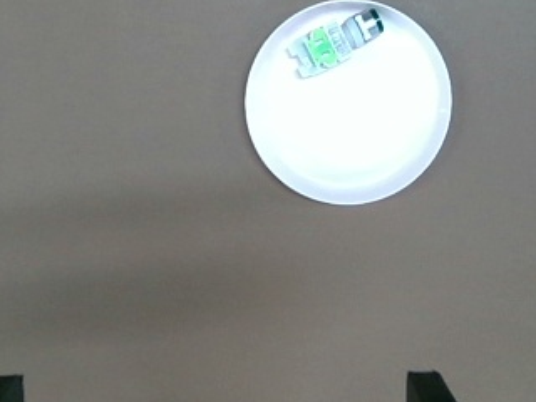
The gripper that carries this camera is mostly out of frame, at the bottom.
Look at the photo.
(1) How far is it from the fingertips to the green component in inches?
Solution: Approximately 17.0 in
